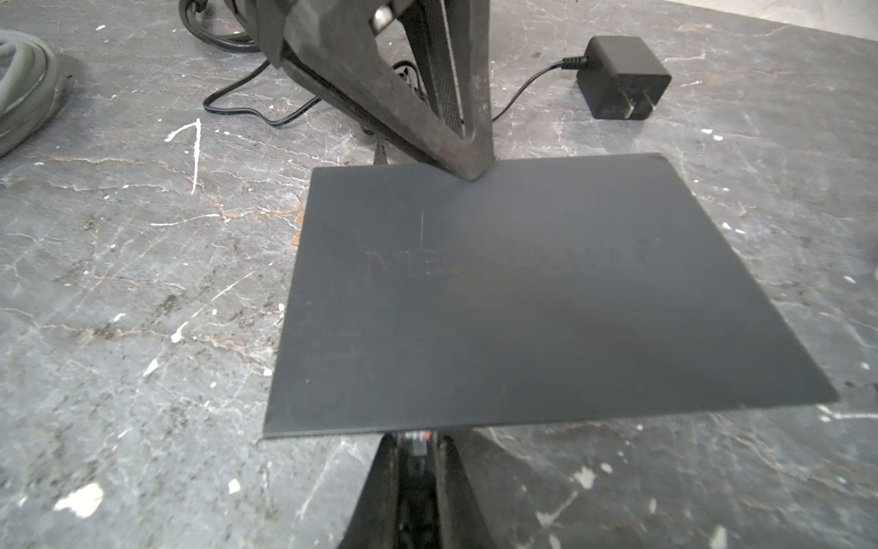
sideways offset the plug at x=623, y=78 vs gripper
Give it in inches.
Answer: It's 4.8 inches right.
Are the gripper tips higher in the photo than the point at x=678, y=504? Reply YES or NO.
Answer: YES.
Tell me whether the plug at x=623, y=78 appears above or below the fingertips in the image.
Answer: The plug at x=623, y=78 appears above the fingertips in the image.
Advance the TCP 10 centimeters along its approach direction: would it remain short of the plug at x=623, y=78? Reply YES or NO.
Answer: YES.
